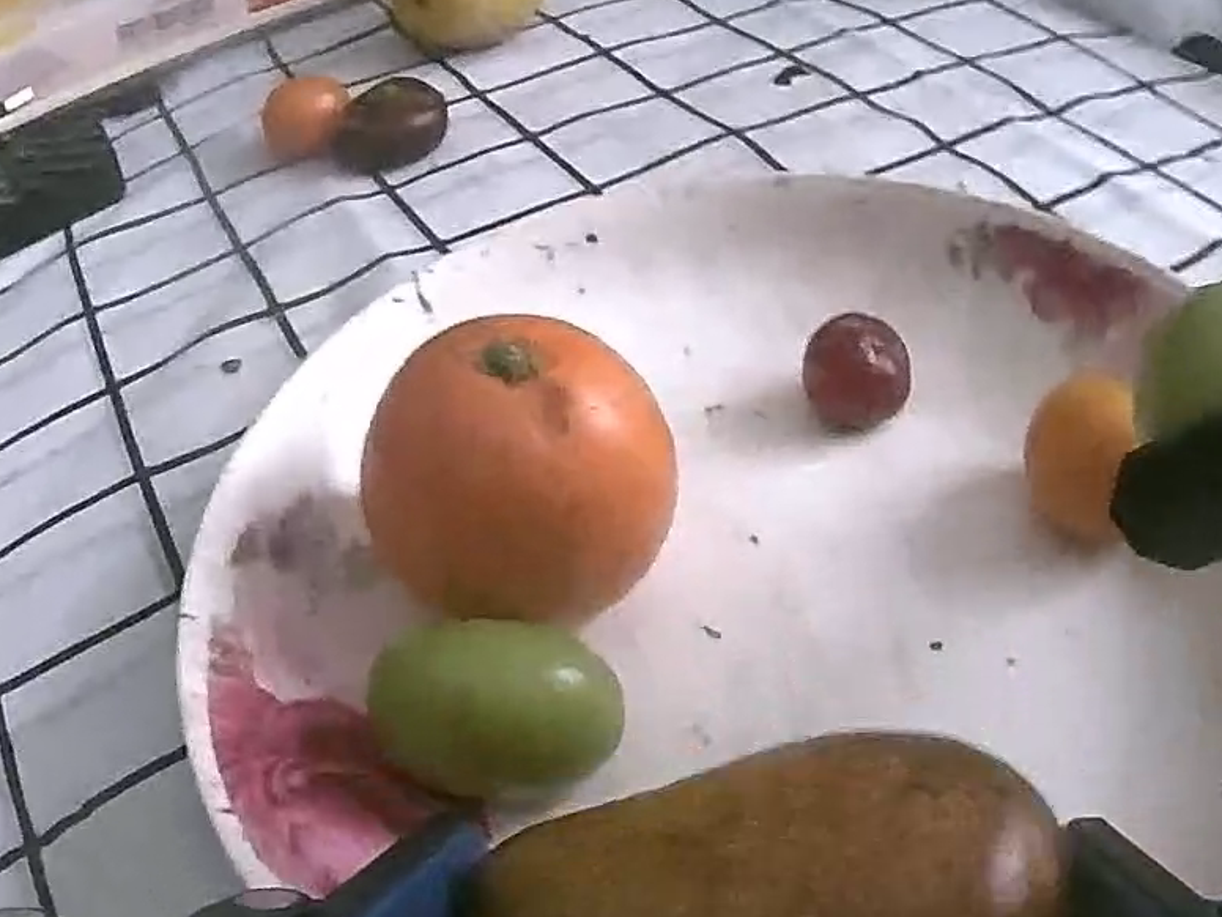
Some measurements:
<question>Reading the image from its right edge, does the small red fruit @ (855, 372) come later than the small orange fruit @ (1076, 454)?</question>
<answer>yes</answer>
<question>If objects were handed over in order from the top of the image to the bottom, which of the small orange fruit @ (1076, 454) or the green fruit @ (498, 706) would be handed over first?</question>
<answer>the small orange fruit</answer>
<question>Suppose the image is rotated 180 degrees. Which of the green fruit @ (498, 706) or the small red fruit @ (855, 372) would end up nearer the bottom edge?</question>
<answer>the small red fruit</answer>
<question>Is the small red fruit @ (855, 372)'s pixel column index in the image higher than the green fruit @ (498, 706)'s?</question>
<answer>yes</answer>
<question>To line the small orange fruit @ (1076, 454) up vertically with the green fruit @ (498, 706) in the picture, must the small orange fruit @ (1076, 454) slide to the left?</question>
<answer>yes</answer>
